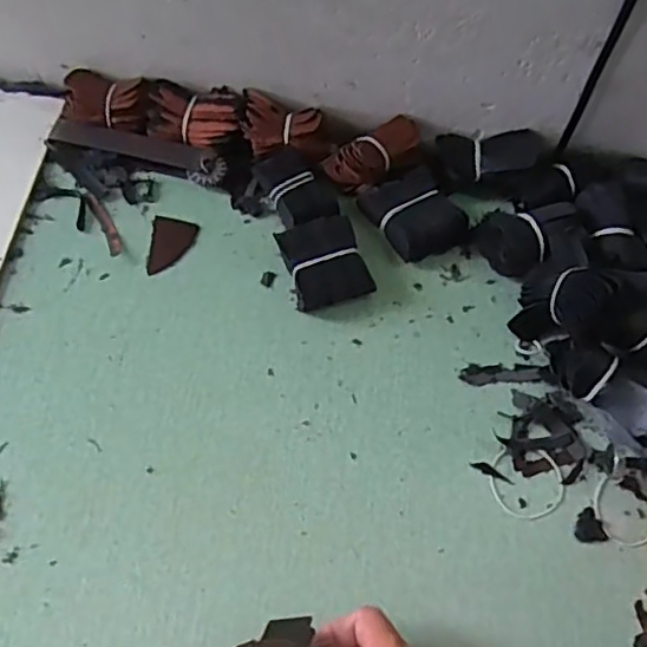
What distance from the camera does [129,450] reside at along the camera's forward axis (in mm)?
486

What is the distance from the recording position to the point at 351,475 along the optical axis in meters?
0.486

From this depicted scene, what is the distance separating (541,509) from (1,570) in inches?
14.54

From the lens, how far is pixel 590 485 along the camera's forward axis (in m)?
0.485

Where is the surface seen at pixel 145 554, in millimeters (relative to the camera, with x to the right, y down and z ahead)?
(-120, 156, 459)

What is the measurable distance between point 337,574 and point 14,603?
211 mm

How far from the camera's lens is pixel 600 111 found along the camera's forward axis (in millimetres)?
533

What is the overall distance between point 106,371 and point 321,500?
0.612 feet

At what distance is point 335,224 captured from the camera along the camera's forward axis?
21.25 inches

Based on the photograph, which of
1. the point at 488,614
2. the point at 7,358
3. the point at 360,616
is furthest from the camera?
the point at 7,358

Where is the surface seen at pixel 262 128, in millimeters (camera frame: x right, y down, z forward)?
(-50, -162, 563)

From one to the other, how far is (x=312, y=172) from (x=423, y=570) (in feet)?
1.044

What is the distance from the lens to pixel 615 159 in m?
0.570

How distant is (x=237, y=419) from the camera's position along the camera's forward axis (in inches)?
19.57

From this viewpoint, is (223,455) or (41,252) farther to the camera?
(41,252)

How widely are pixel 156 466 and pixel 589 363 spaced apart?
321 millimetres

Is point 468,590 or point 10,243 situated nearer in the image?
point 468,590

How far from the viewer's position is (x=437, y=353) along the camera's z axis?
525 millimetres

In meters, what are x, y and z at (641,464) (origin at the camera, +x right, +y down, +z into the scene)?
(0.213, 0.095, 0.456)

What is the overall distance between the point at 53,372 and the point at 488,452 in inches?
12.87

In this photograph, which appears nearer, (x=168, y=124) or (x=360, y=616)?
(x=360, y=616)

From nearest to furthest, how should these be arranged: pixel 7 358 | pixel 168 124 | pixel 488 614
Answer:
pixel 488 614
pixel 7 358
pixel 168 124

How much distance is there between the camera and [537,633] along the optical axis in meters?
0.447
